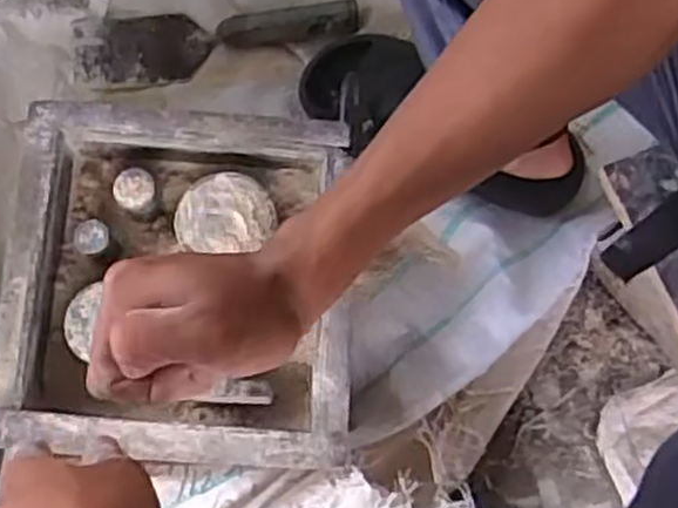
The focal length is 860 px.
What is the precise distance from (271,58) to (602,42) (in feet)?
1.555

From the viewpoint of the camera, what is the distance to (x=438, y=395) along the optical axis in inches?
27.46

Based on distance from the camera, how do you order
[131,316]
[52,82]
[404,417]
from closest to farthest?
[131,316]
[404,417]
[52,82]

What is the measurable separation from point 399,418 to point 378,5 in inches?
14.95

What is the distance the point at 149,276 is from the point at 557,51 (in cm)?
19.6

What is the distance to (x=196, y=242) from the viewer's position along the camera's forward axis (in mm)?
634

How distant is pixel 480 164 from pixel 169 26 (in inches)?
20.17

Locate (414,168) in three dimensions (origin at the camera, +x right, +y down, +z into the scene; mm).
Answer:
(32, -37, 368)

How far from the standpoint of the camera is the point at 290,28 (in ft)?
2.583

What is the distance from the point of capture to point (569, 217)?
75.9cm

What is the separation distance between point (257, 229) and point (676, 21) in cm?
35.0

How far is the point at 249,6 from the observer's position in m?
0.799

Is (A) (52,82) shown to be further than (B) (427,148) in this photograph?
Yes

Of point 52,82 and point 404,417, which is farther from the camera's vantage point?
point 52,82

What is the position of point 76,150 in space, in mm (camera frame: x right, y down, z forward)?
(-215, -85, 692)

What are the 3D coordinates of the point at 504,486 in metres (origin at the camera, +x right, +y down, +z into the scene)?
(0.133, 0.185, 0.725)

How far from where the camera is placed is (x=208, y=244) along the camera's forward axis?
63.3 centimetres

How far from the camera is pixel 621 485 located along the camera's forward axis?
0.710m

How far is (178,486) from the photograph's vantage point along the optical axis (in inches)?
26.93

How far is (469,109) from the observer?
364mm

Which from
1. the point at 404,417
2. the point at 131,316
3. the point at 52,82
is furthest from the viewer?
the point at 52,82

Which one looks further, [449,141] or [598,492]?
[598,492]

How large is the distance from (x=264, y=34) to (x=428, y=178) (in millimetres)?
466
